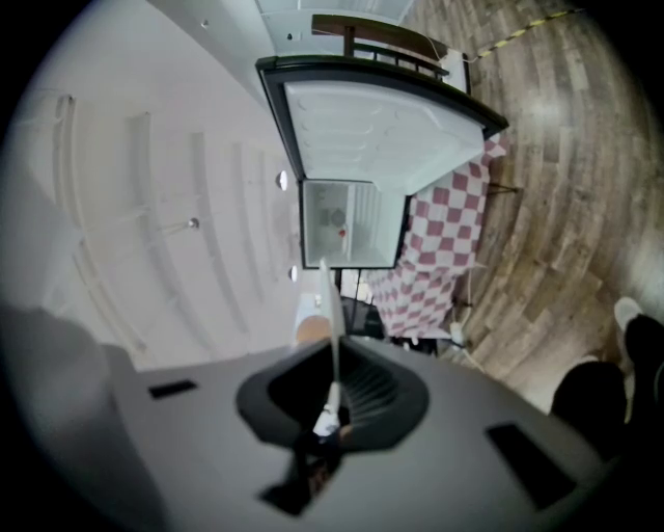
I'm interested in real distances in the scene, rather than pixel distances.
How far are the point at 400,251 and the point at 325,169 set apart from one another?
1.623 feet

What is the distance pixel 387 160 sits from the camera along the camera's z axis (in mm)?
376

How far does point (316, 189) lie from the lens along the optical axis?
734 mm

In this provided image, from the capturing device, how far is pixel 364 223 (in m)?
0.832

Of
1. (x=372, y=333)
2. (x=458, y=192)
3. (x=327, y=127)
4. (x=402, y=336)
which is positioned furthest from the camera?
(x=372, y=333)

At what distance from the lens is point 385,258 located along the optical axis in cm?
76.7

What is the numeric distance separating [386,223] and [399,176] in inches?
12.68

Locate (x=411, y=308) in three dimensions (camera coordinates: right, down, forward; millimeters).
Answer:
(398, 237, 748)

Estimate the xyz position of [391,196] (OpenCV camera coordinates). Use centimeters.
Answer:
(26.8, -30.9, 68.2)

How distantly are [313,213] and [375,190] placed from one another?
339mm

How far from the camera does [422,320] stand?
2.678ft

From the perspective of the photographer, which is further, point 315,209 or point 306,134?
point 315,209

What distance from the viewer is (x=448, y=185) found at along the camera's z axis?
47.3cm

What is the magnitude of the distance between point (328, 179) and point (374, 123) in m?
0.275

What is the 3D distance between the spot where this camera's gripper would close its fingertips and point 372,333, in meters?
1.486

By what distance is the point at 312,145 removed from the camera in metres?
0.324

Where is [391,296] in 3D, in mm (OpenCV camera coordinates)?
(314, 189, 825)

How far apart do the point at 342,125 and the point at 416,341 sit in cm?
124.5

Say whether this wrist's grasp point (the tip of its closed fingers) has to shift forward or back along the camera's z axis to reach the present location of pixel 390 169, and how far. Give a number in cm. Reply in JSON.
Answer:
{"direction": "forward", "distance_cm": 31.7}

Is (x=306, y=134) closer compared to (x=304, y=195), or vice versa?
(x=306, y=134)

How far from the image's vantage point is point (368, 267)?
2.355ft

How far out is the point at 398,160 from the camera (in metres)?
0.370

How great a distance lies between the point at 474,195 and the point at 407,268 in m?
0.435

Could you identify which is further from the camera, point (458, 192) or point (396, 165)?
point (458, 192)

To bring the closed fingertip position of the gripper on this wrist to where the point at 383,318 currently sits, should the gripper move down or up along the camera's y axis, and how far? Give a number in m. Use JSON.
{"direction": "down", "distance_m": 0.299}

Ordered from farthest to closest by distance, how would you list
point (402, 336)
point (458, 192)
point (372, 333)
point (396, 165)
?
point (372, 333) → point (402, 336) → point (458, 192) → point (396, 165)

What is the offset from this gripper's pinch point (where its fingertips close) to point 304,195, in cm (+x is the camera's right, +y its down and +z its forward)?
(-10.8, -30.7, 45.7)
